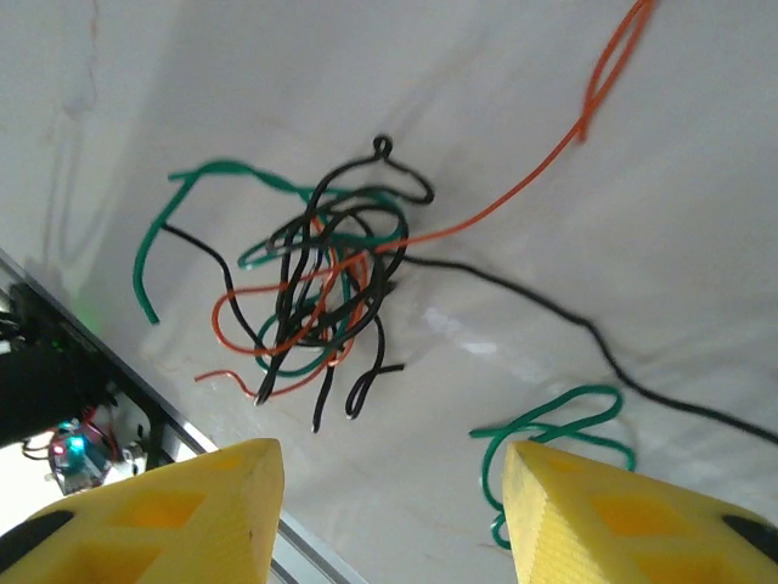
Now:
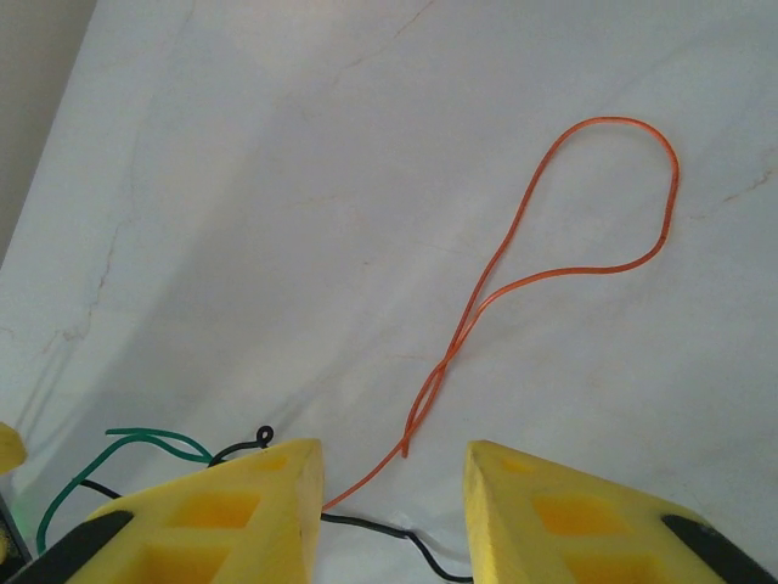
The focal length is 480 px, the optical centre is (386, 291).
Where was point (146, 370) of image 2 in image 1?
[185, 127]
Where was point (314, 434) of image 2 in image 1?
[436, 147]
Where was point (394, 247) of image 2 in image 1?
out of view
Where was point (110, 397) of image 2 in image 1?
[146, 171]
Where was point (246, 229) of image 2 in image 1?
out of view
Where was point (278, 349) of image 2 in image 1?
[368, 49]
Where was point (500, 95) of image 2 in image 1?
out of view
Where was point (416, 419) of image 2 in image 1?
[596, 88]
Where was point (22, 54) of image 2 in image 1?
out of view
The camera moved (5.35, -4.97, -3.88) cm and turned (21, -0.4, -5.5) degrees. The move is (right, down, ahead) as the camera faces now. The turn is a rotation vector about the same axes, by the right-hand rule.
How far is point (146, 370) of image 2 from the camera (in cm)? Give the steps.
In image 1: (185, 127)
Lens distortion: small
Without the rotation = (185, 127) rotated by (-21, 0.4, 5.5) degrees = (208, 292)
Disparity in y = 292 - 370 = -78 px
Pixels from centre = 292 - 291 = 1 px
Depth = (focal length · move down - pixels from centre · move ahead) / disparity = (480 · (-4.97) - 1 · (-3.88)) / (-78) = (-2385.6 - (-3.88)) / (-78) = -2381.72 / (-78) = 30.5 cm
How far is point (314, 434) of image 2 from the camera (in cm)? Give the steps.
In image 1: (436, 147)
Lens distortion: small
Without the rotation = (436, 147) rotated by (-21, 0.4, 5.5) degrees = (442, 332)
Disparity in x = 442 - 314 = 128 px
Pixels from centre = 442 - 386 = 56 px
Depth = (focal length · move right - pixels from centre · move ahead) / disparity = (480 · 5.35 - 56 · (-3.88)) / 128 = (2568 - (-217.28)) / 128 = 2785.28 / 128 = 21.8 cm
